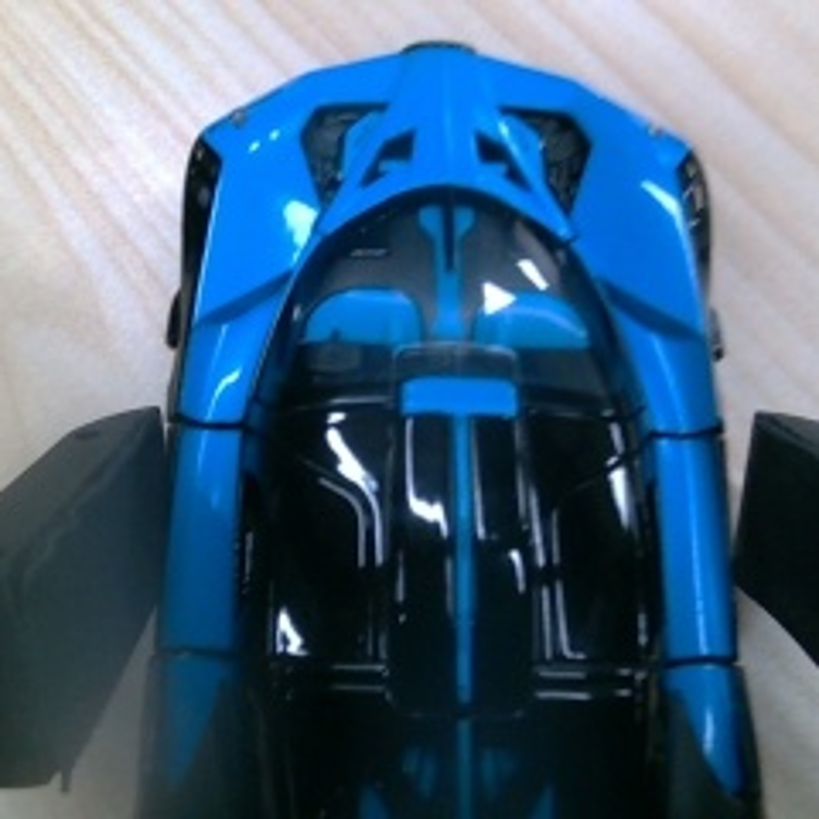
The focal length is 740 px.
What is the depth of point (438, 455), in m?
0.067
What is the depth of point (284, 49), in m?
0.129
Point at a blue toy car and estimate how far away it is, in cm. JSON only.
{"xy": [445, 629], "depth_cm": 6.2}
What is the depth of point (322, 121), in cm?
9.2
